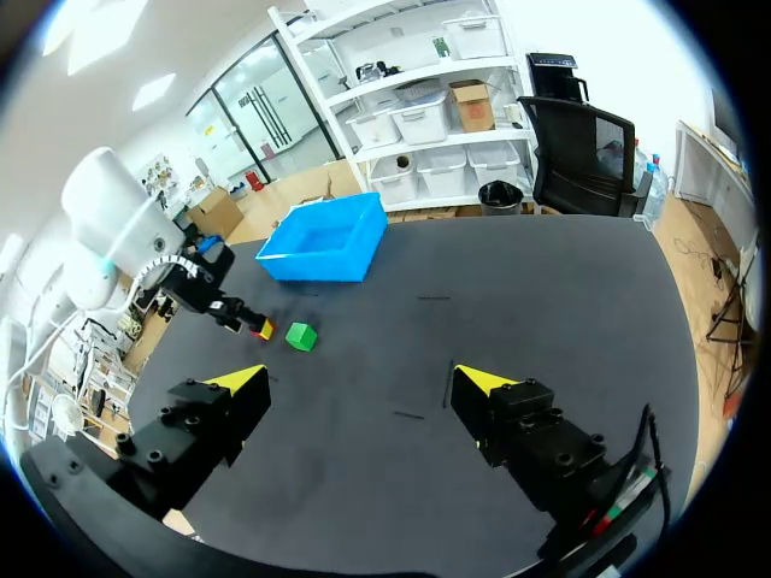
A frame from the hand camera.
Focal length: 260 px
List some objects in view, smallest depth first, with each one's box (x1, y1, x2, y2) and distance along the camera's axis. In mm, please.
green cube: [286, 323, 317, 352]; 348 mm
blue plastic bin: [255, 193, 388, 282]; 531 mm
cardboard box: [449, 79, 495, 132]; 924 mm
white storage bin: [388, 90, 449, 144]; 1078 mm
white metal shelf: [353, 129, 532, 163]; 1133 mm
black trash can: [478, 181, 524, 216]; 1265 mm
white storage bin: [469, 141, 524, 187]; 1295 mm
white storage bin: [346, 102, 401, 148]; 1303 mm
white storage bin: [417, 146, 467, 197]; 1341 mm
white storage bin: [369, 155, 418, 205]; 1529 mm
cardboard box: [187, 187, 243, 238]; 2919 mm

